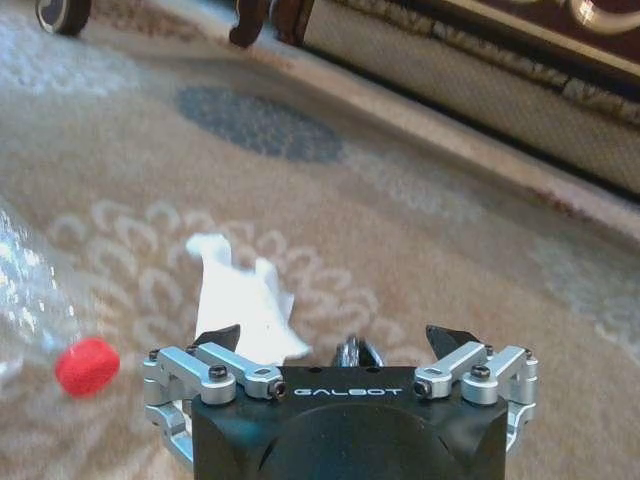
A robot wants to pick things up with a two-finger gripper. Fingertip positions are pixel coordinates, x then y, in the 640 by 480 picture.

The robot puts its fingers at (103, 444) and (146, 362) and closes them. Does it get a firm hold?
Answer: No

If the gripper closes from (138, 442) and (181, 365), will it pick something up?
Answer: No

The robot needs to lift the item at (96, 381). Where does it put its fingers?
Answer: [[26, 412], [134, 364]]

